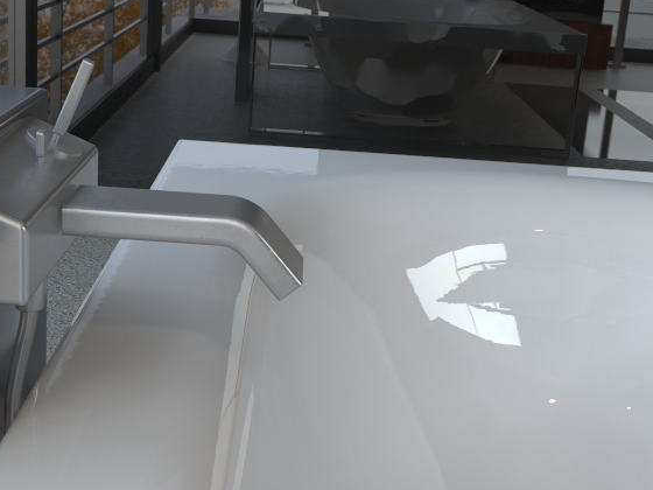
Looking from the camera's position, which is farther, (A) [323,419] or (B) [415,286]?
(B) [415,286]

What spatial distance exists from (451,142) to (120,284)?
6.58ft

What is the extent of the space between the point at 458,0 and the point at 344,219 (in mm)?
1510

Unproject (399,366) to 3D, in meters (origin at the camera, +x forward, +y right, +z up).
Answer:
(1.58, 0.11, -0.18)

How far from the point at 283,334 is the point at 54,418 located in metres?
0.48

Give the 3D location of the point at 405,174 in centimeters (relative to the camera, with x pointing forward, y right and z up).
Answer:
(168, 13, 12)

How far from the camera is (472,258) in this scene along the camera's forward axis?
1.65m

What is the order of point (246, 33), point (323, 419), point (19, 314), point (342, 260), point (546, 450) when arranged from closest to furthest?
point (19, 314) → point (323, 419) → point (342, 260) → point (546, 450) → point (246, 33)

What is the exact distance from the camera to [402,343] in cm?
159

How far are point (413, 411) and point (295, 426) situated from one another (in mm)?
411

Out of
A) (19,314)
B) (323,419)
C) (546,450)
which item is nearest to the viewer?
(19,314)

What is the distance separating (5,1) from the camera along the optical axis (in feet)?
18.4

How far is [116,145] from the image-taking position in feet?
9.84

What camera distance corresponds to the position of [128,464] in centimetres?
78

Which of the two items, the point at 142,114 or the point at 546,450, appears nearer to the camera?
the point at 546,450

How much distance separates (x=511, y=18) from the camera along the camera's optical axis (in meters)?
2.90

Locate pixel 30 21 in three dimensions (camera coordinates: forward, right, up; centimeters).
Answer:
(287, -84, 63)

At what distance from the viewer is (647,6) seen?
9.49ft

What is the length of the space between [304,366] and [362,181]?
1.27ft

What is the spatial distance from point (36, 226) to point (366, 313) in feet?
2.74

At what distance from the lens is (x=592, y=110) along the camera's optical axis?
298cm

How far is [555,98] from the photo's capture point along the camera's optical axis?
2970 mm

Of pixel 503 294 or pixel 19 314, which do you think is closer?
pixel 19 314
